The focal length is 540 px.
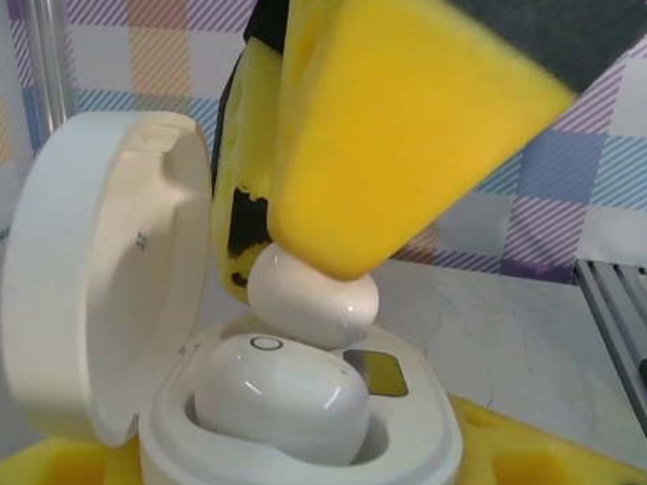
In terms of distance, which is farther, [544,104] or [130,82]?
[130,82]

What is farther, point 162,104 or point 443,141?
point 162,104

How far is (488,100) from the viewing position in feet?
0.211

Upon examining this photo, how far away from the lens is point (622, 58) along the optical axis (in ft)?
1.995

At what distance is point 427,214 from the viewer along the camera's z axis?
0.070m

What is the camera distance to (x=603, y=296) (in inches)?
25.09

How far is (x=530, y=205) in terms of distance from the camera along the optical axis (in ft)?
2.295

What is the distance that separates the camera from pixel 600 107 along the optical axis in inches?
24.94

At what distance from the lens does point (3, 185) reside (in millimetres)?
707

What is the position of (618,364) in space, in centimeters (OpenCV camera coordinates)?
(27.8, 11.4, 52.5)

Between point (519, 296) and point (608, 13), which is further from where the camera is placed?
point (519, 296)

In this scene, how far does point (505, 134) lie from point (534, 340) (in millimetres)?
526

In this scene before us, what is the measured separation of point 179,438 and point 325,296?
0.090 ft

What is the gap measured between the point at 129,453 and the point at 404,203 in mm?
46

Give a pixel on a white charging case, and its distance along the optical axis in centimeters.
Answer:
[295, 462], 5.4 centimeters

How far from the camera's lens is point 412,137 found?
66 millimetres

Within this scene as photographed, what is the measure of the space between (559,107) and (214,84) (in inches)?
27.79

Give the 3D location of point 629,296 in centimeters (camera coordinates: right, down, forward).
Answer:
(35.1, 6.2, 63.8)
